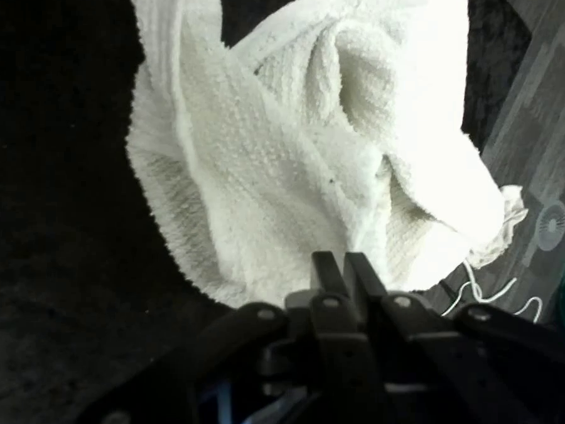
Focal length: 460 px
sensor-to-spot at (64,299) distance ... 21.2cm
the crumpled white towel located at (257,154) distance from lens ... 19.8cm
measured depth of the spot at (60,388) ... 21.9cm
